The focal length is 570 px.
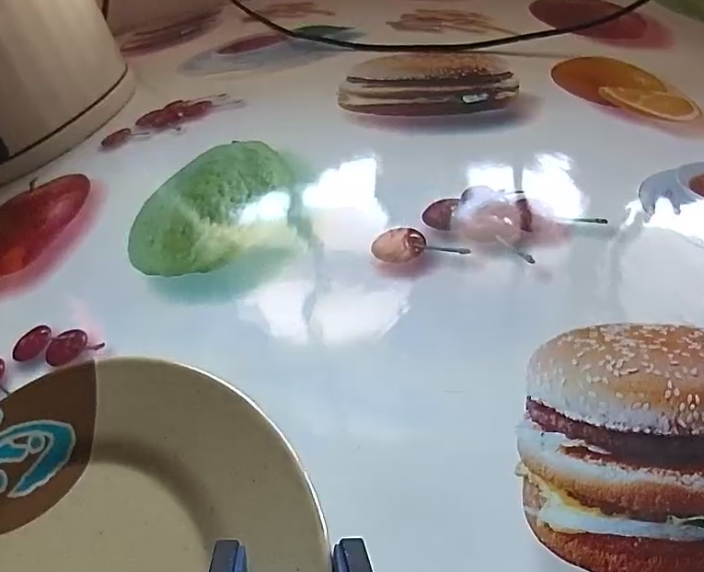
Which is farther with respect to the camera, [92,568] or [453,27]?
[453,27]

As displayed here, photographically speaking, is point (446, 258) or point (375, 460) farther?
point (446, 258)

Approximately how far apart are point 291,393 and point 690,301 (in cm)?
13.7

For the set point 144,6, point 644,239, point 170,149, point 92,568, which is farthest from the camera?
point 144,6

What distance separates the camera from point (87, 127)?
1.061ft

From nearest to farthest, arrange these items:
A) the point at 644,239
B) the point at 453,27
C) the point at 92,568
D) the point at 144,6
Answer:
the point at 92,568 → the point at 644,239 → the point at 453,27 → the point at 144,6

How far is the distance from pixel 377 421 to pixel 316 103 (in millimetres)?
190

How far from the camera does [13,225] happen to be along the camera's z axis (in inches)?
10.77

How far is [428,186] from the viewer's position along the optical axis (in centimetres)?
22.4

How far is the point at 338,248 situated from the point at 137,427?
3.82 inches

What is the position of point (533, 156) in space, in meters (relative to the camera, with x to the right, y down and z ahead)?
(0.077, -0.057, 0.229)

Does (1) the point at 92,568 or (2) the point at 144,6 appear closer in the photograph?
(1) the point at 92,568

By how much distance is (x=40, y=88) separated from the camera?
29.4 cm

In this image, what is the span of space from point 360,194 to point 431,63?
0.127 metres

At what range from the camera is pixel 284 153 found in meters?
0.258

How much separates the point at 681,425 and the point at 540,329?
0.052m

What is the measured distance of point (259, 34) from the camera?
385mm

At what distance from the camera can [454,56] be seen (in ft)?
1.008

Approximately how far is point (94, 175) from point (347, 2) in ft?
0.792

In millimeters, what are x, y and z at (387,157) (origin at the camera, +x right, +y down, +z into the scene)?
(16, -56, 242)

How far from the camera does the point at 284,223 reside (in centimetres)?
22.2

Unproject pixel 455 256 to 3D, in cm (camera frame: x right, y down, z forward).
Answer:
(3.6, -1.1, 19.5)

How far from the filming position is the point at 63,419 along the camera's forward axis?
15.2 cm
